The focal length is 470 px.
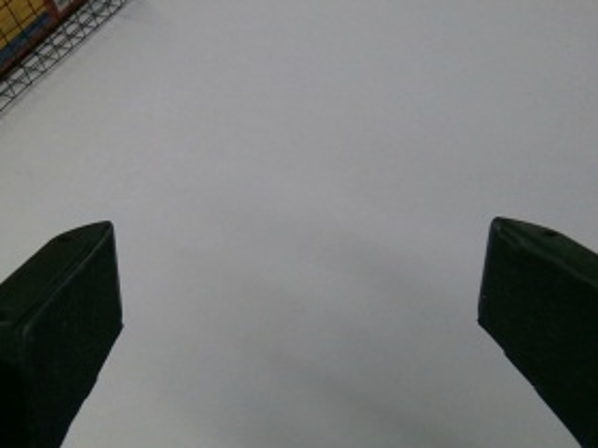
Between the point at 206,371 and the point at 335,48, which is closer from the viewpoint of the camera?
the point at 206,371

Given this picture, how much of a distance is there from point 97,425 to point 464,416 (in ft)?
0.448

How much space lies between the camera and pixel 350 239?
0.696ft

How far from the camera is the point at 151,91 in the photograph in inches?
10.78

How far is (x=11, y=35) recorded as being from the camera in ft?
0.934

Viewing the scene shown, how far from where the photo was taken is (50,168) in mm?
247

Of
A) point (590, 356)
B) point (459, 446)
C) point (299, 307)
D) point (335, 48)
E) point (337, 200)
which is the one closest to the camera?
point (590, 356)

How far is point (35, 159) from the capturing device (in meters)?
0.251

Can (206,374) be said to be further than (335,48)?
No

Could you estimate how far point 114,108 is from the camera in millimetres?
268

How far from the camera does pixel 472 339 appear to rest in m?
0.187

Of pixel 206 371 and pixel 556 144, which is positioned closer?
pixel 206 371

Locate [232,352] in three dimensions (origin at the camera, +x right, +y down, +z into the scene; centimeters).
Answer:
(-2.7, 5.2, 18.8)

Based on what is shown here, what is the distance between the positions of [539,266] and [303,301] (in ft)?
0.408

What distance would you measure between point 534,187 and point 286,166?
115 mm

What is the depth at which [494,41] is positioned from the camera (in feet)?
0.892

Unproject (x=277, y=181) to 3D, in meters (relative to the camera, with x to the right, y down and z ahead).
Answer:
(-0.011, -0.021, 0.231)

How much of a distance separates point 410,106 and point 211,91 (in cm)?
11.3

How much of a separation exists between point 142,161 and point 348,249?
0.120 m

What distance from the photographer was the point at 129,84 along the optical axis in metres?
0.278

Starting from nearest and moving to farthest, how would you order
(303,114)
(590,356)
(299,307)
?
(590,356) < (299,307) < (303,114)

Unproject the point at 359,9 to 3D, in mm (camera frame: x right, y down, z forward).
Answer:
(38, -137, 298)

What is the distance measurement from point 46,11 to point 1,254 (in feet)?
0.599
